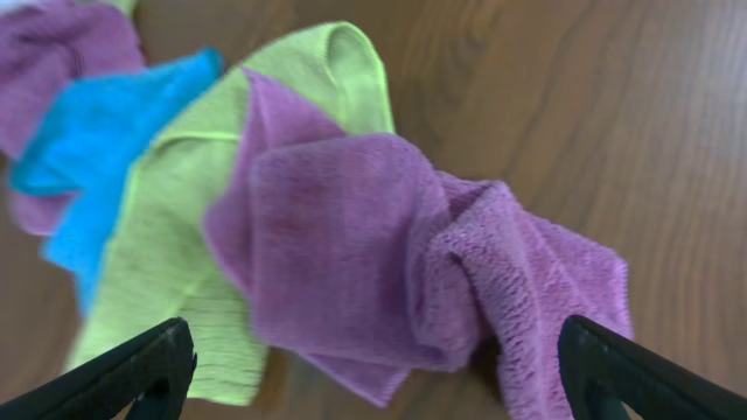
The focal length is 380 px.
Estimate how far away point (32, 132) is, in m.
0.304
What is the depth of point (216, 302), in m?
0.228
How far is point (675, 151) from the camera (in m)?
0.216
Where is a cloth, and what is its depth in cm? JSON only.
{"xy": [382, 256], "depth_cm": 19.9}
